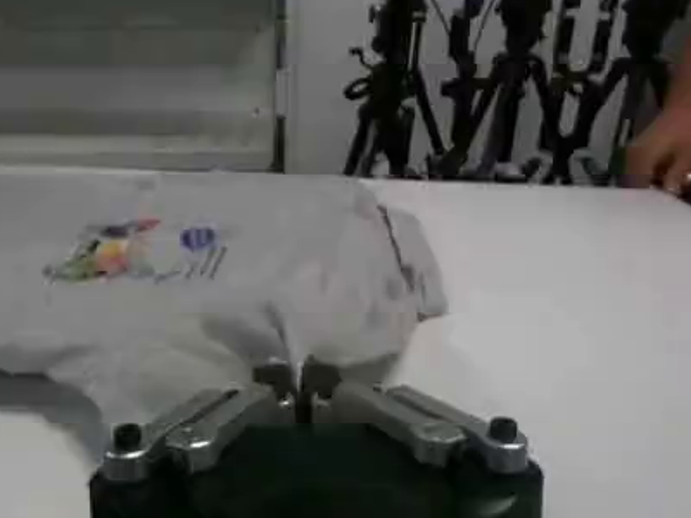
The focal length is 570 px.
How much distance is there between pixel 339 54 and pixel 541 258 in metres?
1.188

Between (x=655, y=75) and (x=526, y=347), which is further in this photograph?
(x=655, y=75)

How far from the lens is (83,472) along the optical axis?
268mm

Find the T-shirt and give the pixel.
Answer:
(50, 297)

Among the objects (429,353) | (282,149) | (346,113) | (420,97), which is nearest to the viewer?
(429,353)

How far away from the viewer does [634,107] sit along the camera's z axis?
1.284 metres

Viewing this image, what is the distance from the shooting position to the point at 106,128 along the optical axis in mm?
1256

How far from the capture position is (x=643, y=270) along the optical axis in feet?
1.724

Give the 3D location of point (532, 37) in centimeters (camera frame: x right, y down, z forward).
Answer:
(38.4, -45.9, 122.3)

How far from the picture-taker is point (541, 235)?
590 millimetres

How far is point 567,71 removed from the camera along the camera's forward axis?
1371 millimetres

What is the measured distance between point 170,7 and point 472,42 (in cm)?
71.8

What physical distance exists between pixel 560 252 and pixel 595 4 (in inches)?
52.54

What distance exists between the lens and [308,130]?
1.611m

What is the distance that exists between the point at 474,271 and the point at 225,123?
97.7 centimetres

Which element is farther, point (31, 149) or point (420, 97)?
point (420, 97)

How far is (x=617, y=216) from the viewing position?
648 millimetres

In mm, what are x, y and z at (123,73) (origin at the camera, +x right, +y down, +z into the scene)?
(-555, -464, 1371)
